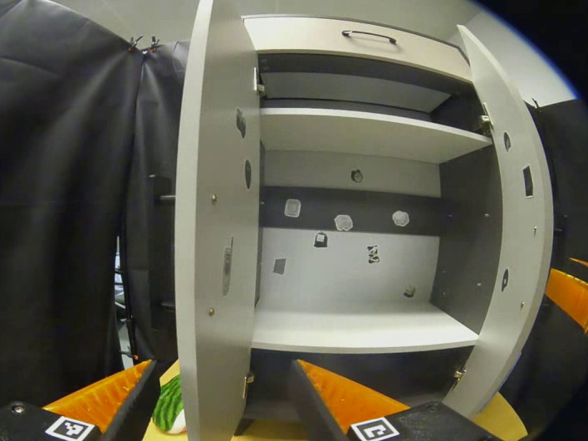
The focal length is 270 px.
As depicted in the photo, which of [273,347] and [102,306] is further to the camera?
[102,306]

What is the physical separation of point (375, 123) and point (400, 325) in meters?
0.451

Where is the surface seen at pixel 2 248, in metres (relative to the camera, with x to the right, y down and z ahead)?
(-0.543, 0.040, 0.268)

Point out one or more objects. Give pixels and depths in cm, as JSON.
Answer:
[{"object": "cabinet", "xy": [359, 330], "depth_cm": 46.8}]

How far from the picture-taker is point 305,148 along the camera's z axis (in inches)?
26.00

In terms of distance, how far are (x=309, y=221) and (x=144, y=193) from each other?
509mm

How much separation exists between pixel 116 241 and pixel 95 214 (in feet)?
0.476

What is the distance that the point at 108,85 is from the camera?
22.89 inches

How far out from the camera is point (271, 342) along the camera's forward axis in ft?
1.296

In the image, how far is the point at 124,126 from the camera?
69.4 centimetres

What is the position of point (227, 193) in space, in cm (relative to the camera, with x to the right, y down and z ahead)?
(-5.9, -2.8, 23.7)

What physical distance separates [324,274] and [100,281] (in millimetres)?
632

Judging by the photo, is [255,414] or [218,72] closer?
[218,72]

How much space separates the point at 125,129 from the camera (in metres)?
0.697

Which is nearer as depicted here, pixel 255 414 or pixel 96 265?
pixel 255 414

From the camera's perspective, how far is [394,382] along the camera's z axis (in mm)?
498

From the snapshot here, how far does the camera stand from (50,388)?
300mm

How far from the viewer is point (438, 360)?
1.704 ft
